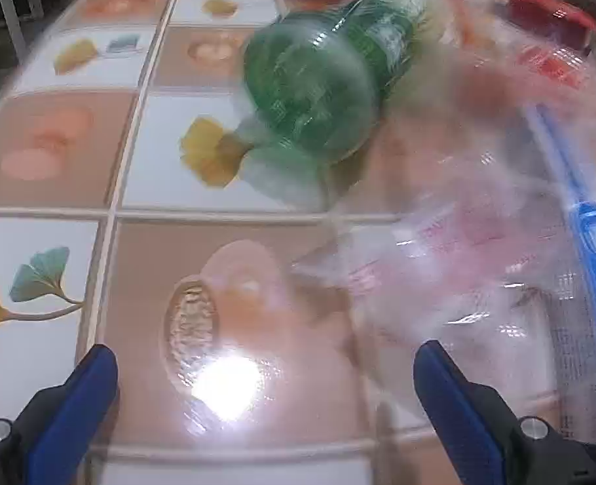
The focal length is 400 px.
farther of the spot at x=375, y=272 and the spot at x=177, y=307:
the spot at x=375, y=272
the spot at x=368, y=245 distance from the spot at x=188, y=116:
4.6 inches
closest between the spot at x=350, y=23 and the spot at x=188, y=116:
the spot at x=350, y=23
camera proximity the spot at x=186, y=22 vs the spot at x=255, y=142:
the spot at x=255, y=142
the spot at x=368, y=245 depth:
6.8 inches
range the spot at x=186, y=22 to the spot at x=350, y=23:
7.0 inches
